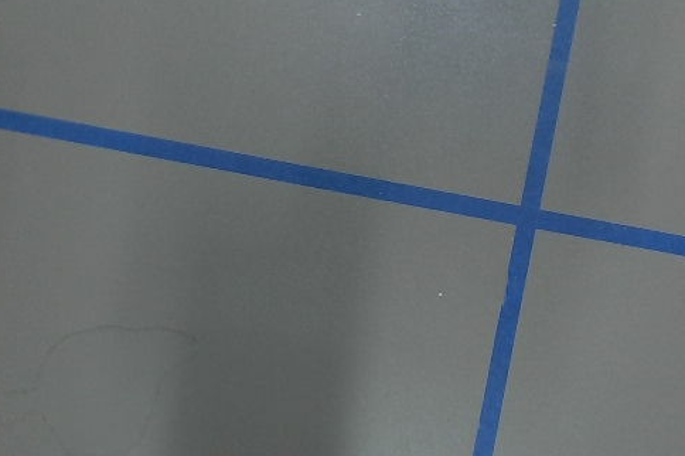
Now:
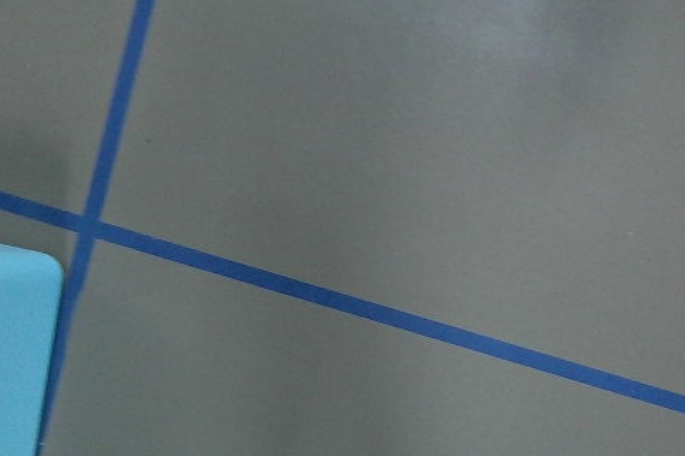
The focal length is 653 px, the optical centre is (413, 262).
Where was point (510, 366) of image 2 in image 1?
[241, 179]
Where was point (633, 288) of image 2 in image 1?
[368, 76]
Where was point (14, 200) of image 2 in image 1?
out of view
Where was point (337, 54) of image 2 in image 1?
out of view
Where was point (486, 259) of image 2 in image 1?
[199, 62]
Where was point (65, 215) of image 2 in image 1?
out of view
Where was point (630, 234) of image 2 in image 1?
[357, 16]
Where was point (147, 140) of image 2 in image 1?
out of view
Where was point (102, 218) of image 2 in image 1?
out of view
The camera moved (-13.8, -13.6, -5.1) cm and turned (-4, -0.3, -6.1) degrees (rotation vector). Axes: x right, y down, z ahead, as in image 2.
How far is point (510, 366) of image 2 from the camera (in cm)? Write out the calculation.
In image 1: (241, 179)
Lens distortion: small
Without the rotation = (241, 179) rotated by (4, 0.3, 6.1) degrees = (255, 114)
Disparity in x = 255 - 510 = -255 px
Pixels from centre = 255 - 413 = -158 px
Depth = (focal length * move right - pixels from centre * move ahead) / disparity = (653 * (-13.8) - (-158) * (-5.1)) / (-255) = (-9011.4 - 805.8) / (-255) = -9817.2 / (-255) = 38.5 cm
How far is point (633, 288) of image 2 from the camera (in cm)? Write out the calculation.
In image 1: (368, 76)
Lens distortion: small
Without the rotation = (368, 76) rotated by (4, 0.3, 6.1) degrees = (393, 22)
Disparity in y = 22 - 288 = -266 px
Pixels from centre = 22 - 262 = -240 px
Depth = (focal length * move down - pixels from centre * move ahead) / disparity = (653 * (-13.6) - (-240) * (-5.1)) / (-266) = (-8880.8 - 1224) / (-266) = -10104.8 / (-266) = 38.0 cm
